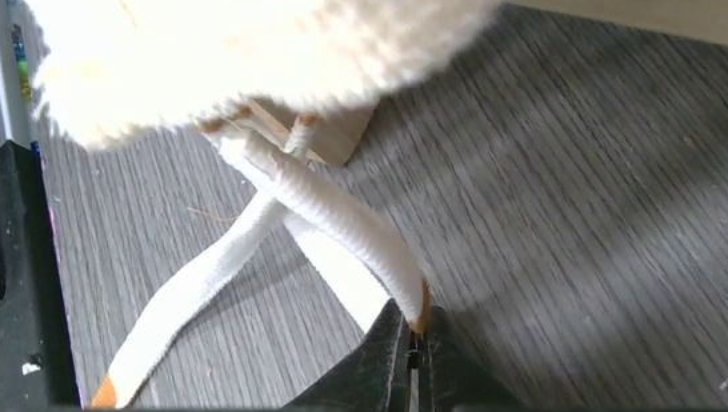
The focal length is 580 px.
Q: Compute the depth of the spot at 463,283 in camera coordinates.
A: 0.152 metres
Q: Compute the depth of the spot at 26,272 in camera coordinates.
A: 0.229 metres
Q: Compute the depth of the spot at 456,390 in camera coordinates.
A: 0.085 metres
